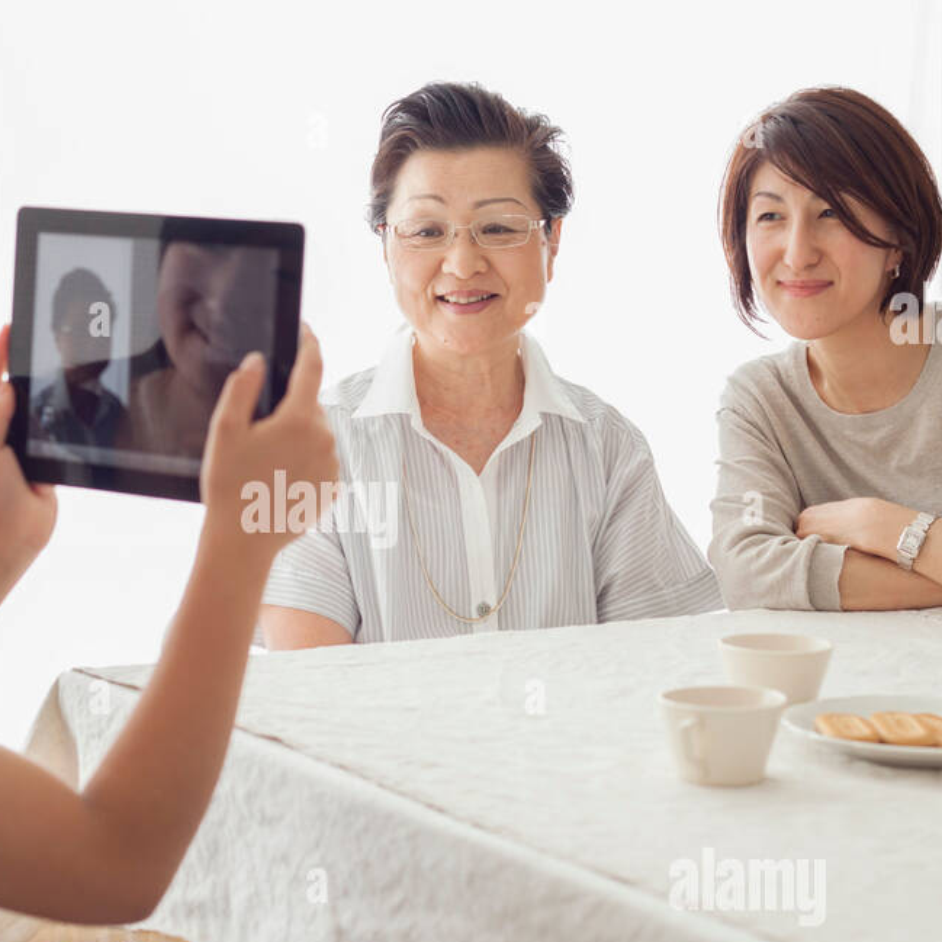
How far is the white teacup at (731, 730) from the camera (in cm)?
92.4
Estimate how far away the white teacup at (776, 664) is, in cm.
110.4
